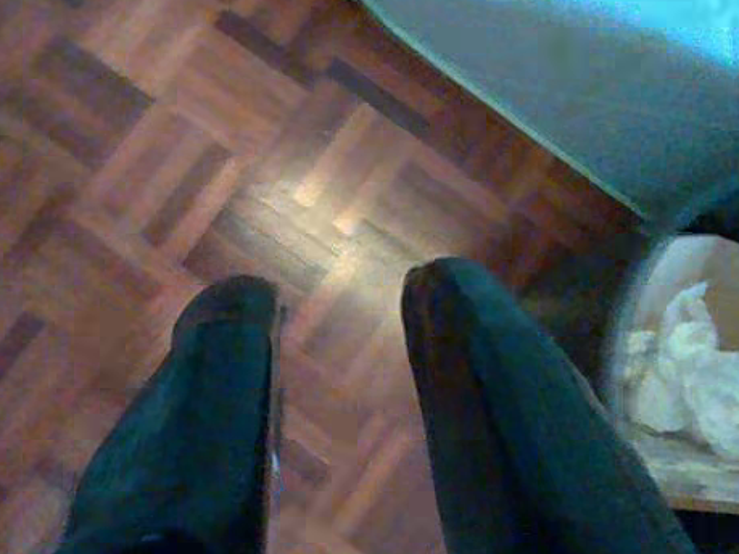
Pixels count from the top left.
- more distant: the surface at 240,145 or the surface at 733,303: the surface at 240,145
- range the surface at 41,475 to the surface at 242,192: 34.6 centimeters
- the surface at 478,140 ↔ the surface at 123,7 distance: 39.6 centimeters
